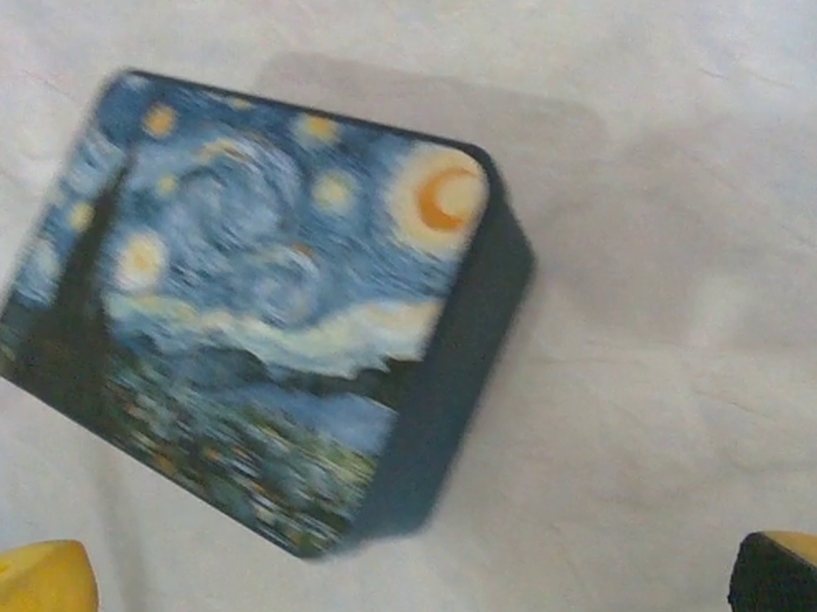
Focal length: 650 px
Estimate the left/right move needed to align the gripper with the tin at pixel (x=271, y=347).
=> left: 4.2 centimetres
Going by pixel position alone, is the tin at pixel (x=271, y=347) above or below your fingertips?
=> above
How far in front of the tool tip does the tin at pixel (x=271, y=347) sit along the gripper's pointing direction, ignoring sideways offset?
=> about 10.9 centimetres
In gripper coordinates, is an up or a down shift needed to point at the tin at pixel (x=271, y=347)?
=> down
